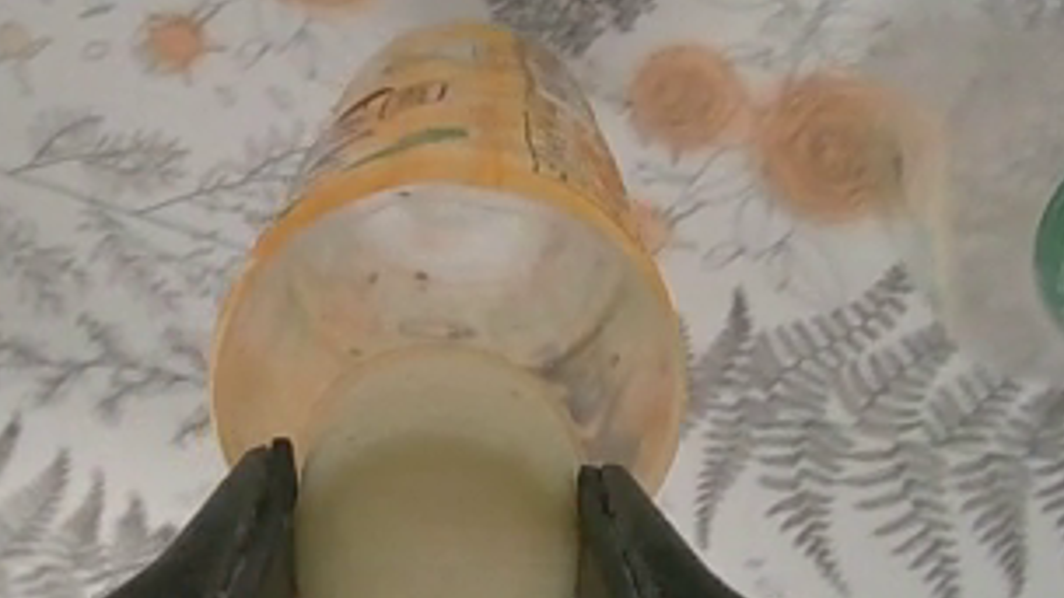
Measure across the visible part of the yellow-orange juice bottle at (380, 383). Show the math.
Actual span ≈ 6.2 cm
Edge pixels: (225, 453), (653, 261)
Span in pixels = √((653 - 225)² + (453 - 261)²) = 469 px
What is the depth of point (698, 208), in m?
0.377
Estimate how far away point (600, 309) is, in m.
0.178
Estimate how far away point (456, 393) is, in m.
0.150
